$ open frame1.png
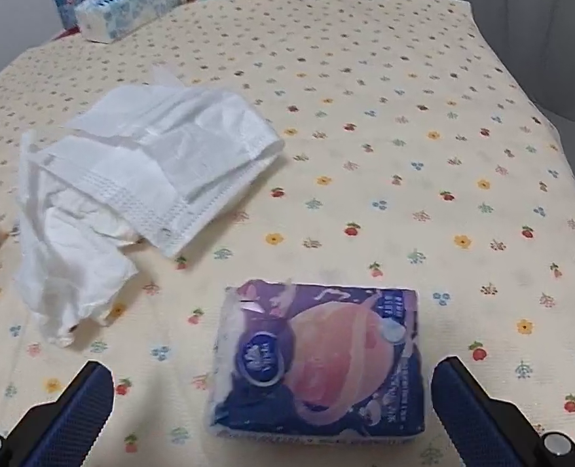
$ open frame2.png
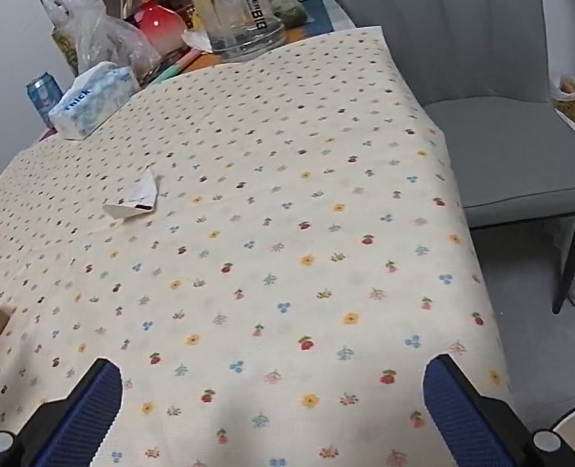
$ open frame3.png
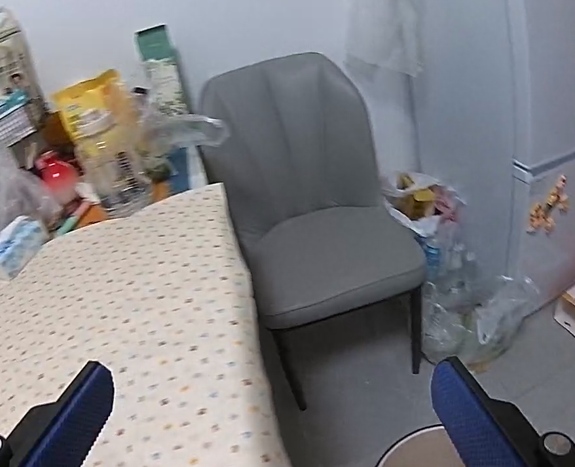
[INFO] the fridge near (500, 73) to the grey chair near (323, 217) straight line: 64.9cm.
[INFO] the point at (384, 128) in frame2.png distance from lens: 32.5cm.
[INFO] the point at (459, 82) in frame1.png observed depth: 28.8cm.
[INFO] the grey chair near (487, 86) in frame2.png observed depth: 87.0cm.
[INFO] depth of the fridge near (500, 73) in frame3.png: 84.4cm.
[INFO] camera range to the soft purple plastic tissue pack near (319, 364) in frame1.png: 12.5cm.
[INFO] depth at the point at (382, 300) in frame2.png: 20.5cm.
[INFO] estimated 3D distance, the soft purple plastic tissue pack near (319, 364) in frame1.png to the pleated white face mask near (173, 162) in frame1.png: 11.1cm.
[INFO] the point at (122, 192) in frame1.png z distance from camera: 16.8cm.
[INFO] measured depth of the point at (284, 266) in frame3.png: 102.9cm.
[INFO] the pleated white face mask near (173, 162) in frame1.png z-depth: 17.8cm.
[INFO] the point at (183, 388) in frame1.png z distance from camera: 14.5cm.
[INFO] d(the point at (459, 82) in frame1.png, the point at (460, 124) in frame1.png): 6.9cm.
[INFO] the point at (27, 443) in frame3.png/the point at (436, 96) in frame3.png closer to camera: The point at (27, 443) in frame3.png.
